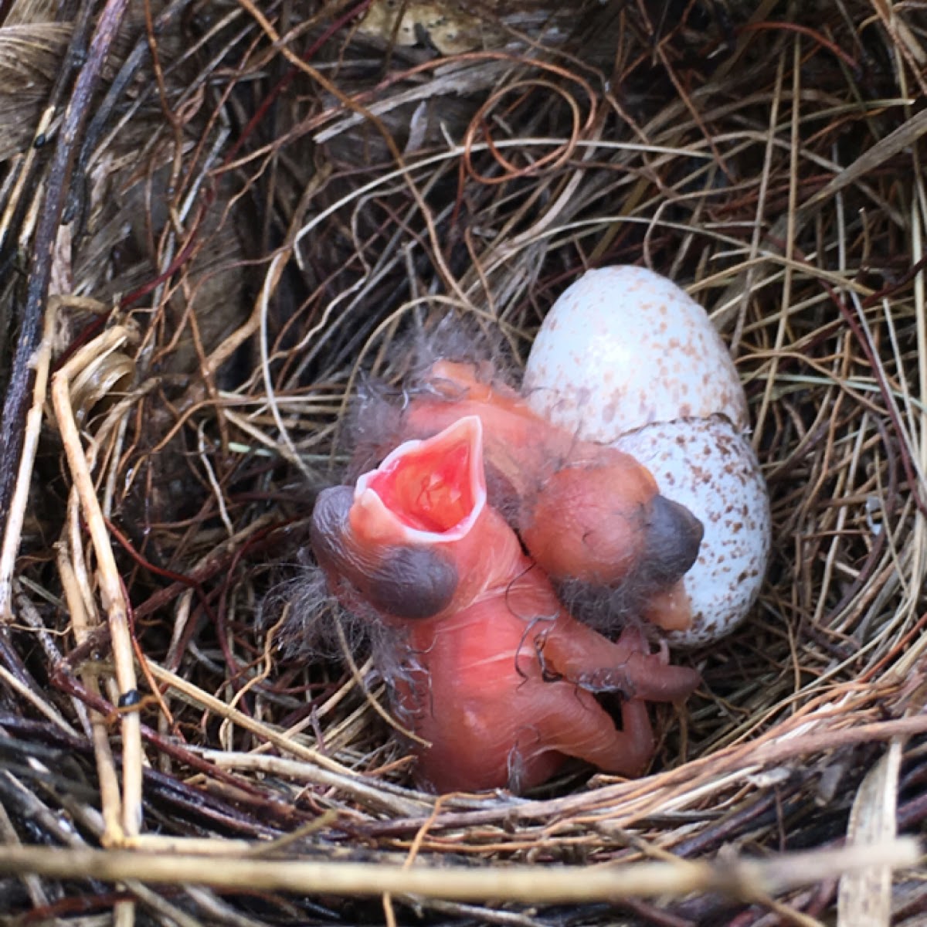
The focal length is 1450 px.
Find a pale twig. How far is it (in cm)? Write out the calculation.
Pixel: (103, 575)
Edge pixels: (78, 352), (137, 830)
Size in pixels = √((137 − 78)² + (830 − 352)²) = 482 px
True size ≈ 4.1 cm
Distance from the camera = focal length × true size ÷ size in pixels = 1450 × 4.1 ÷ 482 = 12.3 cm
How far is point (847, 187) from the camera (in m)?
0.162
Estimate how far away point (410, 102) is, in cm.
16.9
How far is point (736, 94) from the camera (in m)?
0.166
